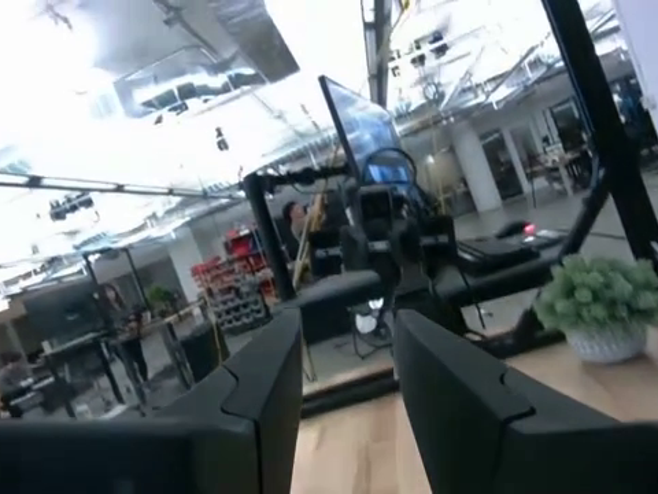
**Using depth, how far is the spot at <361, 428> from the spot at <196, 177>?
a. 16 feet
b. 33 feet**
a

**Of the spot at <196, 177> and the spot at <181, 58>, which lies nearer to the camera?
a. the spot at <196, 177>
b. the spot at <181, 58>**
b

**Tell me how far into the scene the spot at <95, 391> sits, measured from the camera.
a. 7 feet
b. 13 feet**
b

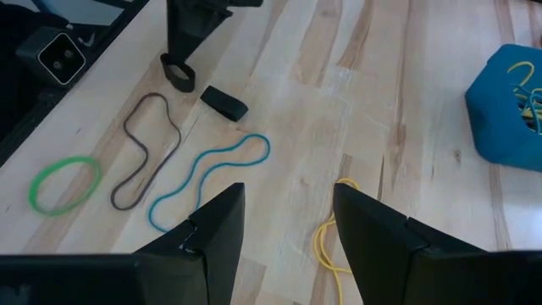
**Of the spot at <468, 180> and the spot at <110, 36>, which lies nearer to the camera?
a. the spot at <110, 36>
b. the spot at <468, 180>**
b

**Tell me how far into the scene the spot at <210, 19> sits, measured from the camera. Round it.**
1 foot

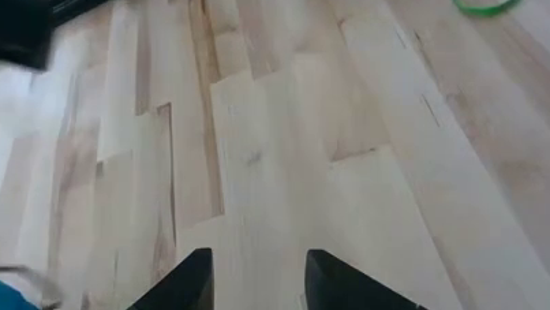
**Of the spot at <220, 142> and the spot at <380, 275>, which lies nearer to the camera?
a. the spot at <220, 142>
b. the spot at <380, 275>**
b

**Tell me how far into the scene the spot at <276, 231> sits, measured from the camera. Round it.**
1 foot

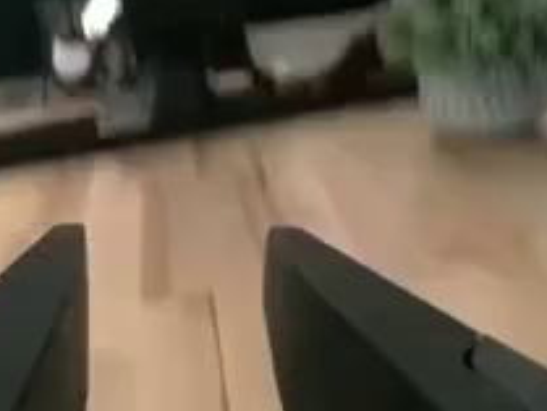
**Of the spot at <30, 352> and the spot at <242, 137>, which lies nearer to the camera?
a. the spot at <30, 352>
b. the spot at <242, 137>**
a

**Tell me how far into the scene the spot at <506, 69> sits, measured from the camera.
a. 4 feet
b. 2 feet**
b

